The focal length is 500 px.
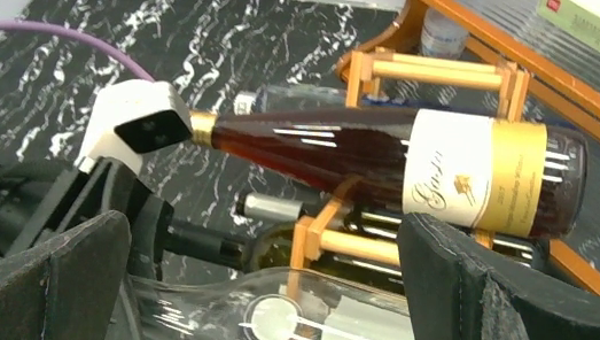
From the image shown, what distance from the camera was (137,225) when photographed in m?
0.32

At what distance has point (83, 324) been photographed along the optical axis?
0.12 m

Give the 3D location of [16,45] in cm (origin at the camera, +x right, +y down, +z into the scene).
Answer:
(-49.3, -21.6, 84.5)

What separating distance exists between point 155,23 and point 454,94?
49.5 cm

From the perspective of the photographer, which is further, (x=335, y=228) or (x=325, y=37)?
(x=325, y=37)

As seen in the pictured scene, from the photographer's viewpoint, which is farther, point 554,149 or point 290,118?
point 290,118

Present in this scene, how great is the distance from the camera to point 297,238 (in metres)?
0.32

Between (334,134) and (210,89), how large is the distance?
415 mm

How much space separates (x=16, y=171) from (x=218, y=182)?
1.098 feet

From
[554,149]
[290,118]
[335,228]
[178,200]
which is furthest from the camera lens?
[178,200]

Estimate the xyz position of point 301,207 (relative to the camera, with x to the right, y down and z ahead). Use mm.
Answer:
(1, 37, 496)

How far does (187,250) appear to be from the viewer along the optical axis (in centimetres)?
41.8

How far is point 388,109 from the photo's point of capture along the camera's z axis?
1.147 ft

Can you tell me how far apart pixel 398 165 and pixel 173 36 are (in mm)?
579

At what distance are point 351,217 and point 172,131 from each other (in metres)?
0.14

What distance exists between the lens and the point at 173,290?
279 millimetres

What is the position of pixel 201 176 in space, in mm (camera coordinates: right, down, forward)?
(-129, 8, 645)

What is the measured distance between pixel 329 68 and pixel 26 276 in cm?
64.7

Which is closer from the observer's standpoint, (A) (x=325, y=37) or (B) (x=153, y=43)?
(A) (x=325, y=37)

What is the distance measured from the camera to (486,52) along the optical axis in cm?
65.4

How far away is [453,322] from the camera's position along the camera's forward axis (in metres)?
0.11

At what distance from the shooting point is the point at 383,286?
331 millimetres

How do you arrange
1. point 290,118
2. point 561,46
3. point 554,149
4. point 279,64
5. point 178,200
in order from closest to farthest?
point 554,149 < point 290,118 < point 561,46 < point 178,200 < point 279,64
